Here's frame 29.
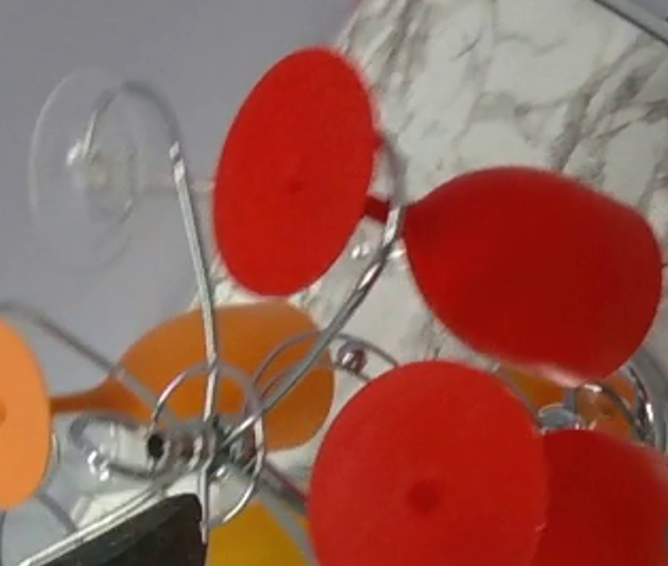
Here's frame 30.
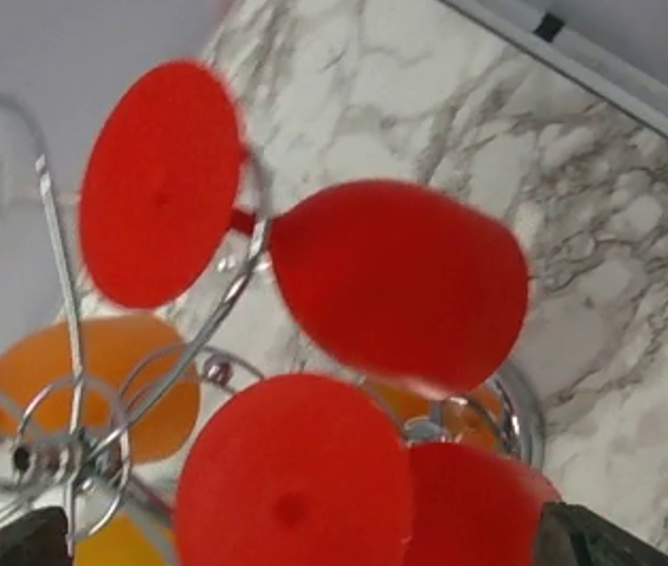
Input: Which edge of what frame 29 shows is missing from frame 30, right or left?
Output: left
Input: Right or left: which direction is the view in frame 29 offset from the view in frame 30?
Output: left
